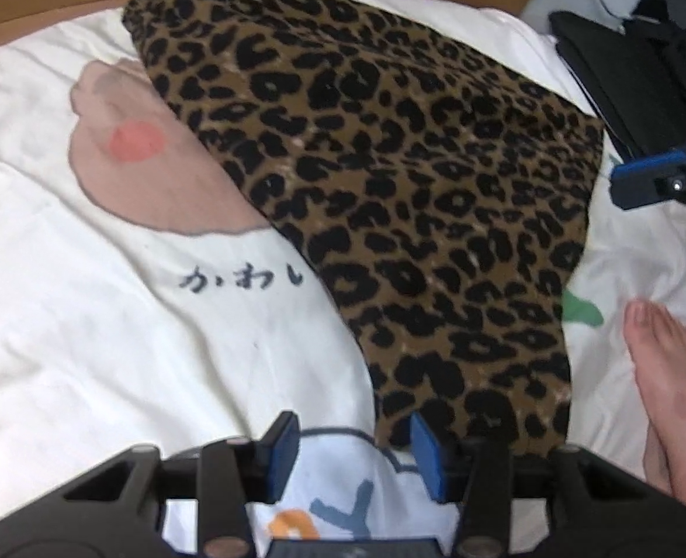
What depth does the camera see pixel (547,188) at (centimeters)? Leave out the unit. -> 27.1
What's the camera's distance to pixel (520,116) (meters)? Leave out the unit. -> 0.292
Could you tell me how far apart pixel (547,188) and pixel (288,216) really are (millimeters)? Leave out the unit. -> 183
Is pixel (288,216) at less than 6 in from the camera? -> no
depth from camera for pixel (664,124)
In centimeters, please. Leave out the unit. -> 36.7
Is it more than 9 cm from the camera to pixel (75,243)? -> yes
